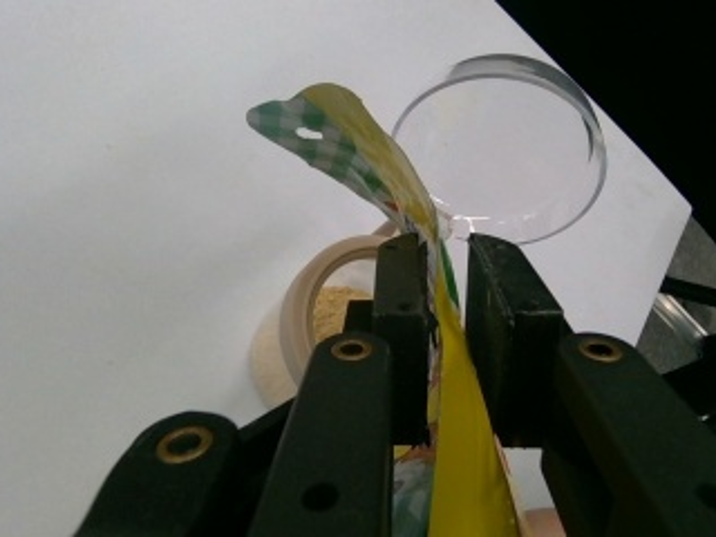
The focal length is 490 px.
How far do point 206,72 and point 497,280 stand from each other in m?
0.288

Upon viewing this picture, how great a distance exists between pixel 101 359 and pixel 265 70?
0.682 feet

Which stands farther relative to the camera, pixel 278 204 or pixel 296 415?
pixel 278 204

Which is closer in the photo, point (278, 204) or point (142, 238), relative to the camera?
point (142, 238)

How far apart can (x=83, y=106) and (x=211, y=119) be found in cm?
6.7

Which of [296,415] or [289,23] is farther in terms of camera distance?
[289,23]

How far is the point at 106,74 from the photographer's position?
0.960ft

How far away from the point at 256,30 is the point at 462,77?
0.235 m

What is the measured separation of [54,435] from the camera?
9.03 inches

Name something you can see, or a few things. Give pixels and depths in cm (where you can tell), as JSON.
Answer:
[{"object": "pale cup", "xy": [307, 321], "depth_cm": 19.1}, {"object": "clear round lid", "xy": [509, 144]}, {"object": "bag", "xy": [354, 139]}]

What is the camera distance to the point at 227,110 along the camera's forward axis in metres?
0.313

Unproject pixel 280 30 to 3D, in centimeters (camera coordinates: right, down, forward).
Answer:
(-5.4, -16.9, 34.8)

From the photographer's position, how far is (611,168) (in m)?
0.430

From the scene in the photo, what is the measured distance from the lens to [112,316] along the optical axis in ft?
0.831

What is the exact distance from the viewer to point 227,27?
33.3 centimetres

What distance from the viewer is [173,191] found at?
0.285 metres

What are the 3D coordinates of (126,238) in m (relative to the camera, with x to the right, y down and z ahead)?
(-0.122, -0.016, 0.268)

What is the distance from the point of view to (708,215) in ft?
3.332
